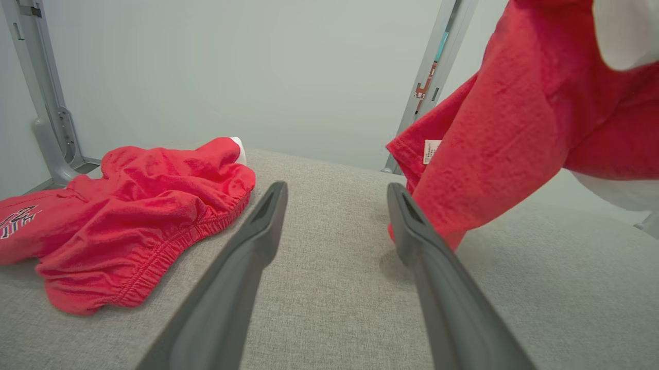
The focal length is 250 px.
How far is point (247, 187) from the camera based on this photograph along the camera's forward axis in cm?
27.9

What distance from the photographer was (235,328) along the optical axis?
0.203 ft

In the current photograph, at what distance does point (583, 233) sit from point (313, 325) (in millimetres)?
509

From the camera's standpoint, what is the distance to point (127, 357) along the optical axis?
0.507 feet

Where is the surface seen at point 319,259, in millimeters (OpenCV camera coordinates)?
(-9, 81, 248)

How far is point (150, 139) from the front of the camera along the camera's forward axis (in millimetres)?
739

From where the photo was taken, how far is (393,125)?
71.6 cm

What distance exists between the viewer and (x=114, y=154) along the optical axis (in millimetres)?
290

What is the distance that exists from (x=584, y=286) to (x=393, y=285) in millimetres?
257

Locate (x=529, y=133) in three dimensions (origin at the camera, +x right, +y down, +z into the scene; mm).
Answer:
(141, -31, 174)

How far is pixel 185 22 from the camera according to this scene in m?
0.595

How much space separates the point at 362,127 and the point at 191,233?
1.884 feet

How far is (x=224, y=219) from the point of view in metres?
0.244

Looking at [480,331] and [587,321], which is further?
[587,321]

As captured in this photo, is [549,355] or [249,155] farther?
[249,155]

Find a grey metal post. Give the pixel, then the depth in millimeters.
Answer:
(438, 67), 643 millimeters

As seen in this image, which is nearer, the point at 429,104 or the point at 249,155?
the point at 249,155

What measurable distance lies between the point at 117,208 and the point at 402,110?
2.177 feet
